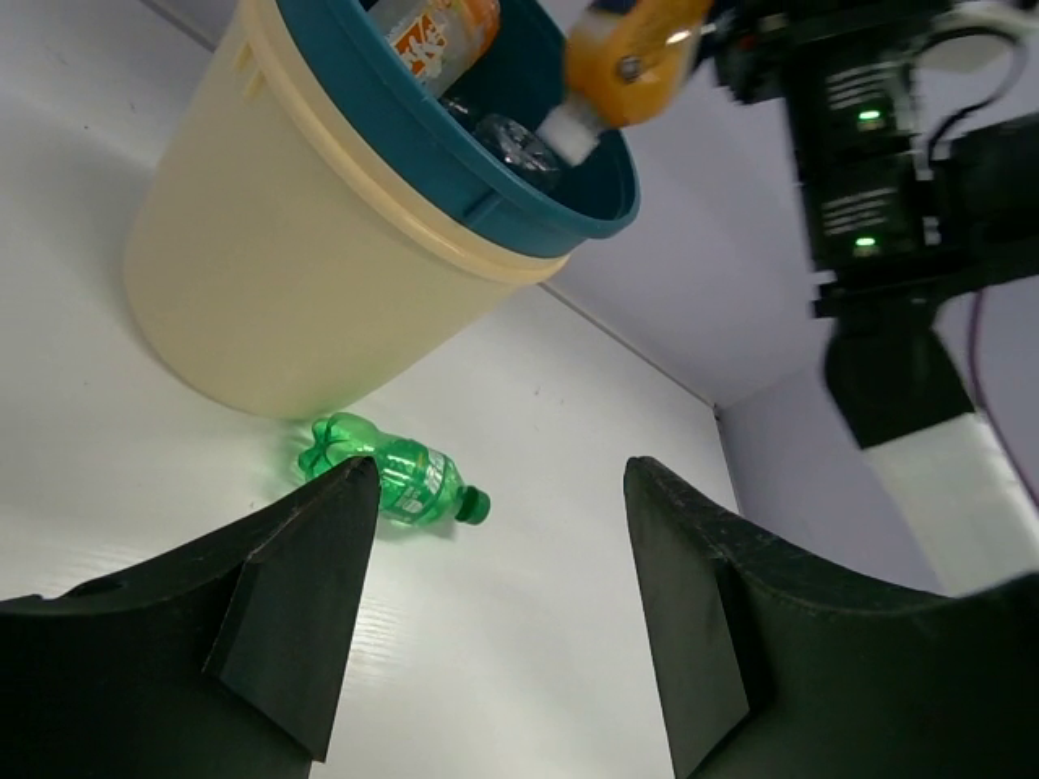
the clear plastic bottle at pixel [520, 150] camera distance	40.1 centimeters
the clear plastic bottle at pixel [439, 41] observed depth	36.4 centimeters
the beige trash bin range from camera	32.7 centimeters
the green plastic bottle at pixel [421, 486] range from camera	46.7 centimeters
